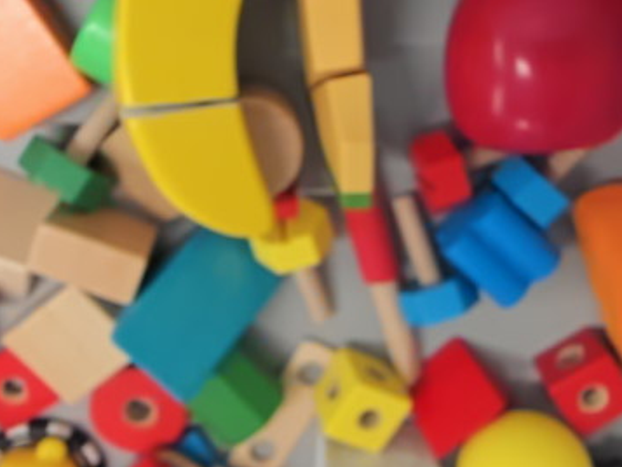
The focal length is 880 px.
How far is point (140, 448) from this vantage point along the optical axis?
427 mm

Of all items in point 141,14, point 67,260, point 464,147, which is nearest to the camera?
point 141,14

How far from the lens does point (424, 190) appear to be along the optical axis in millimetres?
385

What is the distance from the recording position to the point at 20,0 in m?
0.348

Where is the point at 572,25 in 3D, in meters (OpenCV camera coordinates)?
(0.092, -0.073, 0.310)

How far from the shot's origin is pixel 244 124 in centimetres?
34.3

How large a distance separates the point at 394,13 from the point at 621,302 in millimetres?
156

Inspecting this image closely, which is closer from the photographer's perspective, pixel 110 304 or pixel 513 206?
pixel 513 206

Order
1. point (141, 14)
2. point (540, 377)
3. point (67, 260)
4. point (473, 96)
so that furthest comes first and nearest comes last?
point (540, 377) > point (67, 260) > point (473, 96) > point (141, 14)

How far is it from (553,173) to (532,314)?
79 millimetres

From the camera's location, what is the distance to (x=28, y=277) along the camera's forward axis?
1.289 feet

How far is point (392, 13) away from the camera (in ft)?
1.220

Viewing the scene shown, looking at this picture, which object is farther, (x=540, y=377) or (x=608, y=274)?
(x=540, y=377)

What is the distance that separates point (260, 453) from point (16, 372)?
12.5 centimetres

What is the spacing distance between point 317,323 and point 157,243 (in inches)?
3.32

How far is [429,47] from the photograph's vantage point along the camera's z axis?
377 millimetres

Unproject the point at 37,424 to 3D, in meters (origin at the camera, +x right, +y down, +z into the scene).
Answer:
(-0.132, 0.093, 0.432)

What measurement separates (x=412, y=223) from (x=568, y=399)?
0.110 meters

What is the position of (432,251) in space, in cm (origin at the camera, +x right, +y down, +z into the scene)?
(5.7, 0.9, 40.8)

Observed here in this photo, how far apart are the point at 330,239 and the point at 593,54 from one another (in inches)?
5.37

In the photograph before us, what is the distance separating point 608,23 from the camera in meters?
0.313

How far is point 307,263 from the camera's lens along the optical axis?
1.247 feet

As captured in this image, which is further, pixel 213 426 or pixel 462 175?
pixel 213 426
